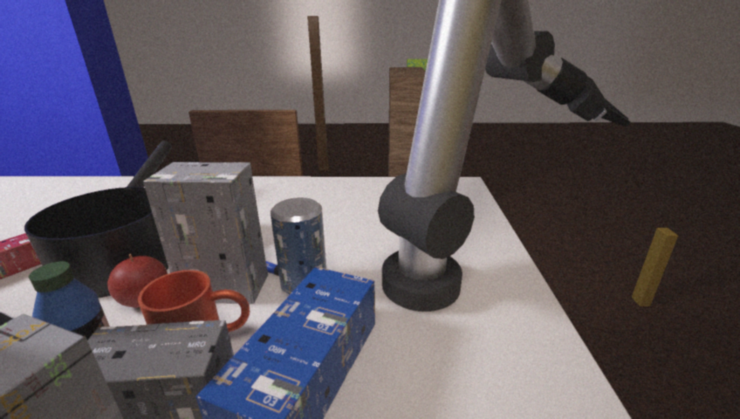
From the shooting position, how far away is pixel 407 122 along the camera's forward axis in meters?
1.899

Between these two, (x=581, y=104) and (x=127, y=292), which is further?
(x=581, y=104)

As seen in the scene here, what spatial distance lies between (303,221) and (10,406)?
29.8cm

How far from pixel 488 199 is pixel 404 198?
389 mm

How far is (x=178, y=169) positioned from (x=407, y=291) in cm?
31.6

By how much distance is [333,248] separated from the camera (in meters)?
0.621

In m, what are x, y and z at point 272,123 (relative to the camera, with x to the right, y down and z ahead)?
(-0.524, -0.463, 2.036)

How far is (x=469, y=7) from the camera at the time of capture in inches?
14.64

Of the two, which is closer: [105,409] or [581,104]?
[105,409]

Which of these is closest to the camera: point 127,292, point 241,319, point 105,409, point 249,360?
point 105,409

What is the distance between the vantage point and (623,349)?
1447 mm

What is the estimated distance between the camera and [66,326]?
0.347 m

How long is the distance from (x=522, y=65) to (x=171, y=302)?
635 millimetres

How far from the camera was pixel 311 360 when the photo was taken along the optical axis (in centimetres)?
32.9

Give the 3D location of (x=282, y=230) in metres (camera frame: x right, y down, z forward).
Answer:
(-0.107, 0.025, 0.462)

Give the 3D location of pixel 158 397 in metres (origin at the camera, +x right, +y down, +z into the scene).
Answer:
(-0.176, 0.156, 0.314)

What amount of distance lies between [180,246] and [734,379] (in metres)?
1.818

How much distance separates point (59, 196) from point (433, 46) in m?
0.865

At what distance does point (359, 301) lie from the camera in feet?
1.309

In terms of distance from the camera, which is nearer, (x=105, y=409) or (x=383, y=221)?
(x=105, y=409)

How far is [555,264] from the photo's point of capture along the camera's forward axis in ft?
6.414

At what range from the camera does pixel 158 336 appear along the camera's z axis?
1.134 feet

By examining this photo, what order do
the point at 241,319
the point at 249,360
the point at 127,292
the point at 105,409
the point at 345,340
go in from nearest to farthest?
the point at 105,409 → the point at 249,360 → the point at 345,340 → the point at 241,319 → the point at 127,292
